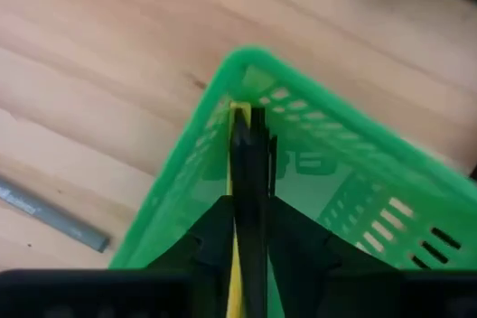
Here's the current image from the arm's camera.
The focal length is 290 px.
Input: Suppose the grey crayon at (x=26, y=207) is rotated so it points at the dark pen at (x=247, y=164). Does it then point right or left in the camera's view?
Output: right
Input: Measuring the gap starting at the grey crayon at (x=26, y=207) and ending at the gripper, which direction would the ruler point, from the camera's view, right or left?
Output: right
